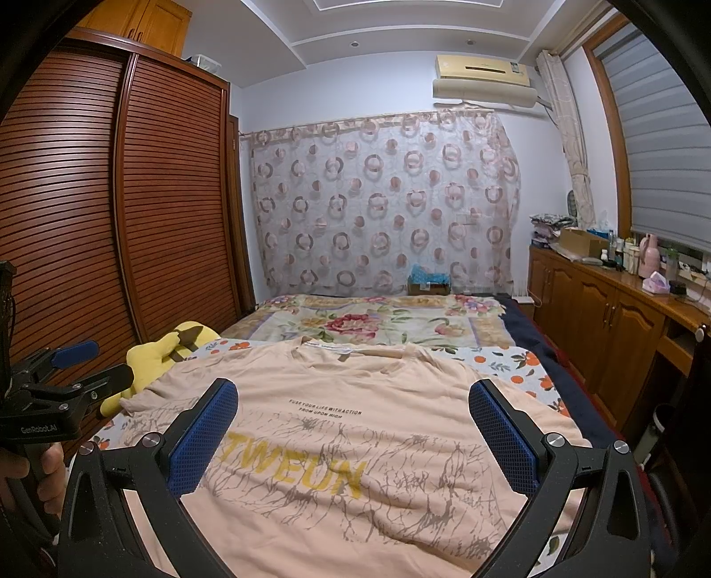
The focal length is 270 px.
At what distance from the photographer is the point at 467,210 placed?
196.0 cm

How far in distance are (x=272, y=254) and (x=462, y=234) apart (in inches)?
65.08

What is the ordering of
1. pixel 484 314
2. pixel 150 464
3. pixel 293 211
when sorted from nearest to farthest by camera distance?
pixel 150 464
pixel 484 314
pixel 293 211

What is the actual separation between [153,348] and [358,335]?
793 mm

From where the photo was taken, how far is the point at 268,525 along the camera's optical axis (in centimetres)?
18.2

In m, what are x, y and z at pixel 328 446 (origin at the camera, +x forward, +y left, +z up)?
(0.286, 0.030, -0.166)

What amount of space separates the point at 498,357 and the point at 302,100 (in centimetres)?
254.9

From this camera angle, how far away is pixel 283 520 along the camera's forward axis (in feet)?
0.626

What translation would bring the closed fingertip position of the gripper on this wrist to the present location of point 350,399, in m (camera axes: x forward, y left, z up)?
(0.238, 0.006, -0.098)

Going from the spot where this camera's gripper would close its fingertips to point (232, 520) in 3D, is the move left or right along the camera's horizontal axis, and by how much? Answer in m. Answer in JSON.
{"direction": "left", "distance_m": 0.119}

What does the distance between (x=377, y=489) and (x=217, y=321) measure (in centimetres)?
130.9

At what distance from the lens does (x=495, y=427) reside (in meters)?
0.083

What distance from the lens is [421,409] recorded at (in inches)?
13.10

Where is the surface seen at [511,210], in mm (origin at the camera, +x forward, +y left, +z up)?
(1883, -1285, 750)

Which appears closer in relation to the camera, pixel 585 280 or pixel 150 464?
pixel 150 464

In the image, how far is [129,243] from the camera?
741mm

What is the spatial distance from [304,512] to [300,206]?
2.294 m

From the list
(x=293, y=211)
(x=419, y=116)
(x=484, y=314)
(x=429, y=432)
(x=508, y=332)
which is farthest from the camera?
(x=293, y=211)

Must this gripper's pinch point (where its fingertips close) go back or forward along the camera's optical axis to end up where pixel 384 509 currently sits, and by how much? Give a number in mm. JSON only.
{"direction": "forward", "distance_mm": 67}

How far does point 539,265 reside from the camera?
5.944 feet

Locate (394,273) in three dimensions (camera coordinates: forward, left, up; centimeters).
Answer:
(223.9, -33.5, 24.1)

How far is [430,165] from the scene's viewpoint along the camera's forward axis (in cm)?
192.3

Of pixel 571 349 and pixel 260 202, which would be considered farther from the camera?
pixel 260 202

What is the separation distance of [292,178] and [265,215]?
0.411 m

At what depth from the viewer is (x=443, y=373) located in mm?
399

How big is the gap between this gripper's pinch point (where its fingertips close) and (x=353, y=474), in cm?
18.2
